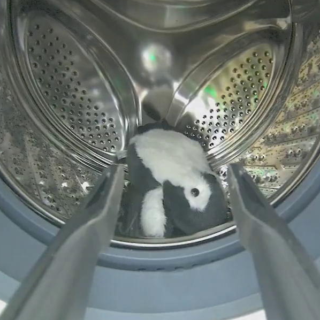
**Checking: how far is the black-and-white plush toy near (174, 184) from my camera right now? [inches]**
16.8 in or so.

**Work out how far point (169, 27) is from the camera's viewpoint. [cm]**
47.0 cm, roughly.

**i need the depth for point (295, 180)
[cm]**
25.4 cm from the camera.

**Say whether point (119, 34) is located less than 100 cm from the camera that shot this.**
yes

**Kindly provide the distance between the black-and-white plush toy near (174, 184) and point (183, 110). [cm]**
Best guess: 19.5 cm.

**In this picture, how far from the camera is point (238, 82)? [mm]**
Around 532 mm.

